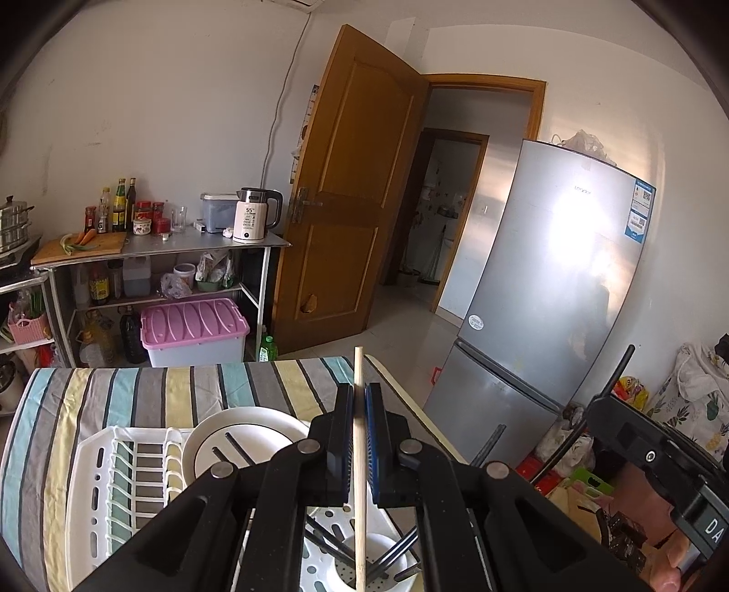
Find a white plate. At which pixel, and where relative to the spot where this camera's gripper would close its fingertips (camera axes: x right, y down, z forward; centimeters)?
[246,433], offset (-12.8, 9.3, 14.6)

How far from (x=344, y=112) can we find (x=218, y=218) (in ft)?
2.699

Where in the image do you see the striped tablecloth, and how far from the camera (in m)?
(137, 387), 0.335 m

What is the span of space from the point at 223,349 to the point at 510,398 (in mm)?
1224

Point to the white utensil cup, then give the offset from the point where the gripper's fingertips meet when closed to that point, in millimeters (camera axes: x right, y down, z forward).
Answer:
(376, 546), offset (14, 181, 70)

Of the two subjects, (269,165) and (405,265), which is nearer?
(269,165)

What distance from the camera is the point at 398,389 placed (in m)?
0.539

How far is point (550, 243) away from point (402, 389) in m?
0.636

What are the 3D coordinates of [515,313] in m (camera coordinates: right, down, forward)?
(0.497, -0.016, 0.812)

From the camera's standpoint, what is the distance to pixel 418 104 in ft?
4.591

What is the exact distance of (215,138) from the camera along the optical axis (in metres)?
1.090

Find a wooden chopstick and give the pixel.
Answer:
[359,456]

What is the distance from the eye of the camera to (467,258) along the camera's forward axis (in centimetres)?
265.5

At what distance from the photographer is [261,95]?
43.60 inches

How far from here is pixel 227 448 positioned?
0.255 m

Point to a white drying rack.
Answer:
(91,478)

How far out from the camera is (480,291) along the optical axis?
35.28 inches

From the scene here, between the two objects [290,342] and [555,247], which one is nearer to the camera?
[555,247]

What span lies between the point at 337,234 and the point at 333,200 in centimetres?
21.0

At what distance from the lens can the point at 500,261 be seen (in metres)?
0.824

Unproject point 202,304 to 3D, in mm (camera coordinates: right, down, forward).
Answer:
(-852, -77, 1331)
